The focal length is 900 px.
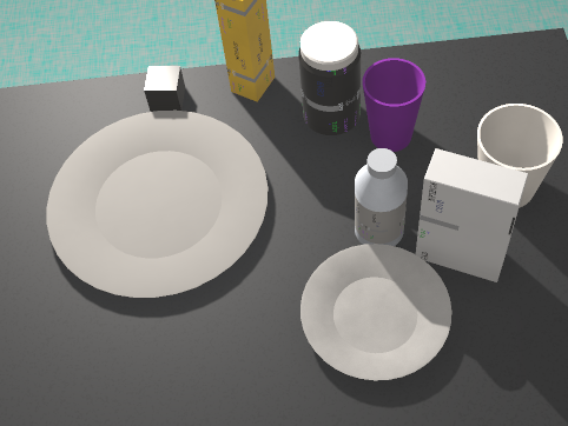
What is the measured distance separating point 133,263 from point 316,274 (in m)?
0.209

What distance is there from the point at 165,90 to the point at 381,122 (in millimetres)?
274

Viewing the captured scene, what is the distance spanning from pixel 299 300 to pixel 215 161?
212 mm

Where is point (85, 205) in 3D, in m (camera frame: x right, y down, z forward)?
(-0.236, -0.009, 1.066)

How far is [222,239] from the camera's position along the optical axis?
1025 millimetres

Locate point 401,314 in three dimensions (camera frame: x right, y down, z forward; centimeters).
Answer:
(12.6, 10.9, 96.8)

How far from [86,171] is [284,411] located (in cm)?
38.6

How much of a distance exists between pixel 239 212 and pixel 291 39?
4.884 feet

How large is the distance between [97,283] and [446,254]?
0.386 metres

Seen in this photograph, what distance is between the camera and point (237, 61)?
1091mm

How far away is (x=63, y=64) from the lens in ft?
8.069

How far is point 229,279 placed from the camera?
100.9 cm

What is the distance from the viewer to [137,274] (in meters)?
1.007

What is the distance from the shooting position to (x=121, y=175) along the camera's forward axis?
3.575ft

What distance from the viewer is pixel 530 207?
103.2 cm

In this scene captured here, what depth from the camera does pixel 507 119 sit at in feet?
3.295

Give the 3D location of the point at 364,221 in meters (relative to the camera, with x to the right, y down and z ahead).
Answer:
(0.088, 0.010, 0.976)

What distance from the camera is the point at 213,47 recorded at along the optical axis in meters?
2.454
